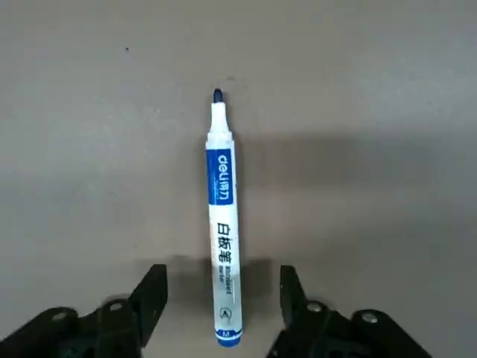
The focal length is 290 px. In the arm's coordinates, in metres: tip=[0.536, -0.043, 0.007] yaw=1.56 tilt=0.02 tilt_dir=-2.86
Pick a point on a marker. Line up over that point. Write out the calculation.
Marker: pixel (219, 145)
Where the gripper would land: (224, 276)
Offset right in the picture ≈ -0.002 m
Offset up in the picture ≈ 0.071 m
Picture right, in the arm's axes = (cos(yaw), sin(yaw)) = (cos(1.56), sin(1.56)) = (0.011, 1.000)
Picture up, in the arm's axes = (-sin(yaw), cos(yaw)) = (-1.000, 0.011)
Move = offset right × picture right + offset up × picture up = -0.002 × (0.011, 1.000) + 0.071 × (-1.000, 0.011) = (-0.071, -0.001) m
Target = tip + move = (0.536, -0.043) + (-0.071, -0.001) = (0.465, -0.044) m
Length of the move = √((-0.071)² + (-0.001)²) = 0.071 m
Lined up already (within 0.02 m)? 0.071 ≥ 0.02, so no
